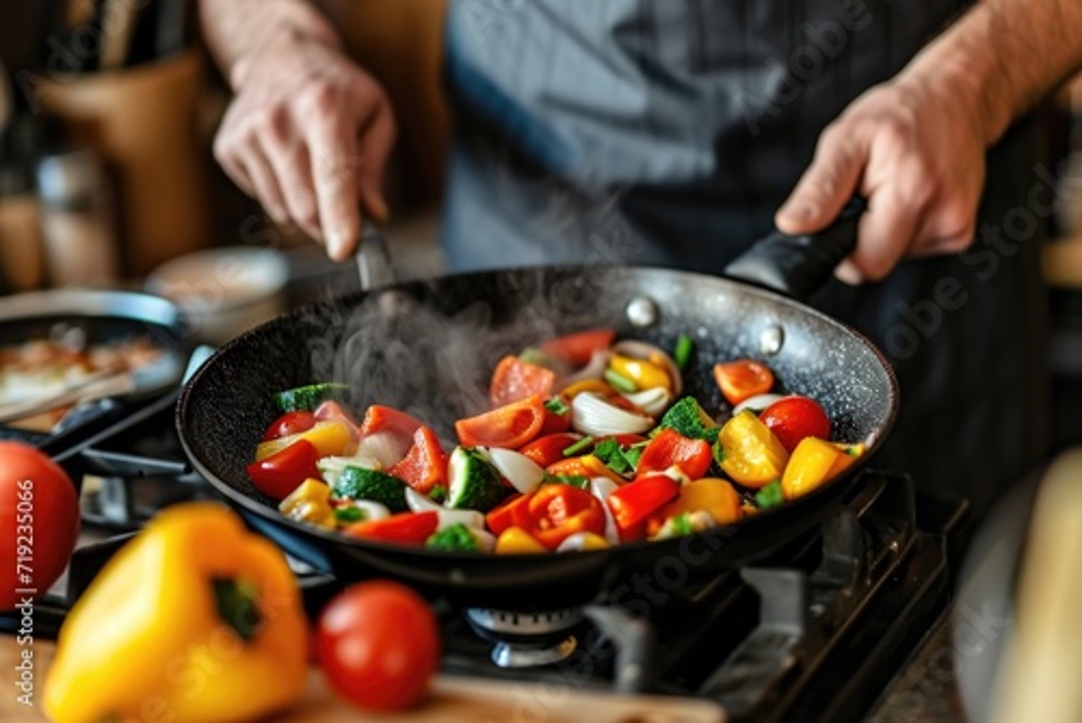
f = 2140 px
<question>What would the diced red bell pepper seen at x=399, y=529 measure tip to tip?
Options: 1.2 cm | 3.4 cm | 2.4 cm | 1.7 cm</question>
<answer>3.4 cm</answer>
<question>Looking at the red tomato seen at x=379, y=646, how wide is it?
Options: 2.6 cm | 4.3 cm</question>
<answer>4.3 cm</answer>
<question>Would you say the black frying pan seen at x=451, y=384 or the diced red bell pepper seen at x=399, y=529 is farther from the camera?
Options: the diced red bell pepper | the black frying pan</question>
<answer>the black frying pan</answer>
